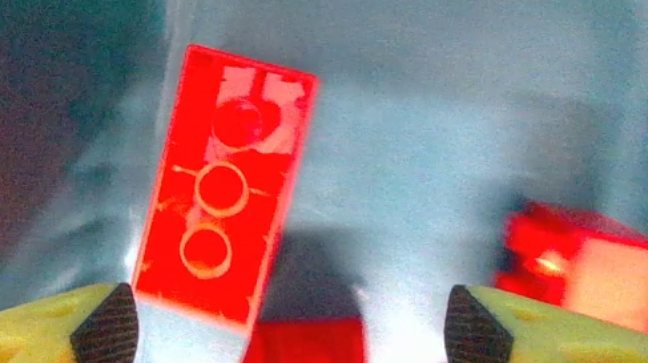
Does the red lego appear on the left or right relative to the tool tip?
left
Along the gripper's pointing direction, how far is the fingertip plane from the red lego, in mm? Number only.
36
